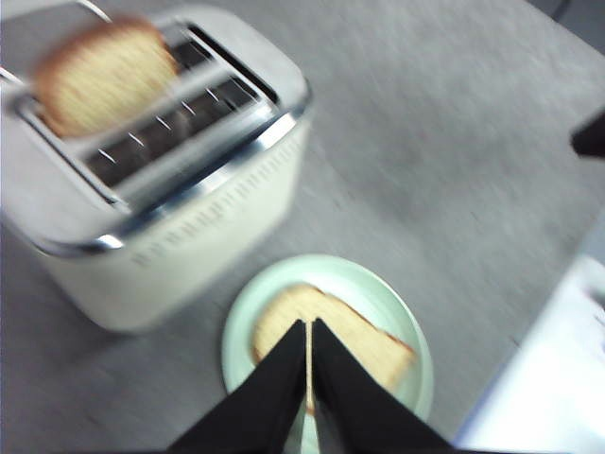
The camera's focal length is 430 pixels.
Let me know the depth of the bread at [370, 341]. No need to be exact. 450 mm
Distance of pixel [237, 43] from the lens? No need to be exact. 376 mm
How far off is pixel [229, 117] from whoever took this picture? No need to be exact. 336 mm
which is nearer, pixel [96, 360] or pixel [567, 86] pixel [96, 360]
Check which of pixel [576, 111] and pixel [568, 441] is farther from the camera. pixel [576, 111]
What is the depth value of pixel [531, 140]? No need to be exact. 672 mm
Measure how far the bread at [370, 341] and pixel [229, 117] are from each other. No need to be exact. 267 mm
